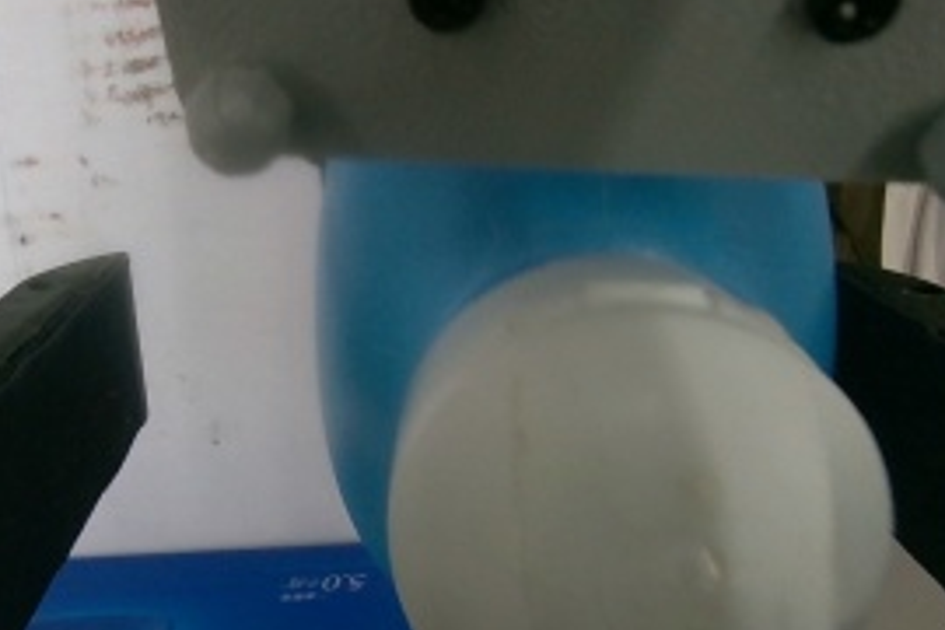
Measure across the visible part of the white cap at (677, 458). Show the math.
Physical size ≈ 3.8 cm
Opposite edges: (397, 458), (876, 458)
Size in the image = 876 - 397 = 479 px
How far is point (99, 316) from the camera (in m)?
0.088
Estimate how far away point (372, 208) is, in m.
0.079
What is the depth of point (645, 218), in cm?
7.0
